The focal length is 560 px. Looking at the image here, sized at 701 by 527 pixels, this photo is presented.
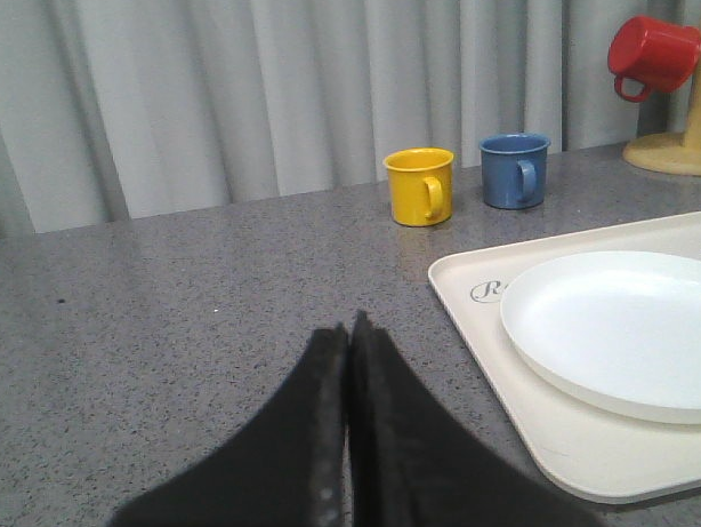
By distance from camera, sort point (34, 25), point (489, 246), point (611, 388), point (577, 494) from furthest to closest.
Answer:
point (34, 25)
point (489, 246)
point (611, 388)
point (577, 494)

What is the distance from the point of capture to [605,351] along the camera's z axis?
0.386m

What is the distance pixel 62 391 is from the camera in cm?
42.2

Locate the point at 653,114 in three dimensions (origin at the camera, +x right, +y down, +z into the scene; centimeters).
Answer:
(44.1, -21.6, 81.1)

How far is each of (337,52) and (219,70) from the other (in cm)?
15.0

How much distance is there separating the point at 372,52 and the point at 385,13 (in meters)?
0.048

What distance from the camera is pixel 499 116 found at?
77.5 cm

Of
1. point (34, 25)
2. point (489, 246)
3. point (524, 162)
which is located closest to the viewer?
point (489, 246)

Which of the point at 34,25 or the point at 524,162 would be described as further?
the point at 34,25

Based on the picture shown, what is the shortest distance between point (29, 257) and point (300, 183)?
34.3 centimetres

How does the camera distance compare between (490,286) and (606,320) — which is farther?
(490,286)

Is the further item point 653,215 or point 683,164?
point 683,164

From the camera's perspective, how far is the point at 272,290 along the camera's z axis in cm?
52.5

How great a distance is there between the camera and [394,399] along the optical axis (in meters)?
0.086

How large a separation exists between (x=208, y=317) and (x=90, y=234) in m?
0.314

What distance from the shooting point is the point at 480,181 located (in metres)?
0.738

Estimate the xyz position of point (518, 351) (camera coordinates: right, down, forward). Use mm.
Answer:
(113, 59, 380)

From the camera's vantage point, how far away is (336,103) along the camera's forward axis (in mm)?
737

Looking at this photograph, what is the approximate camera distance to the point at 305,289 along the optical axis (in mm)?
520

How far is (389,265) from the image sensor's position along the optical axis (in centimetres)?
54.4

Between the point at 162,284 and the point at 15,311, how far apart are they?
139mm

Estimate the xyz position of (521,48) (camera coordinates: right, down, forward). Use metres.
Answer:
(0.231, -0.290, 0.750)

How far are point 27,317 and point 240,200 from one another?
0.314m
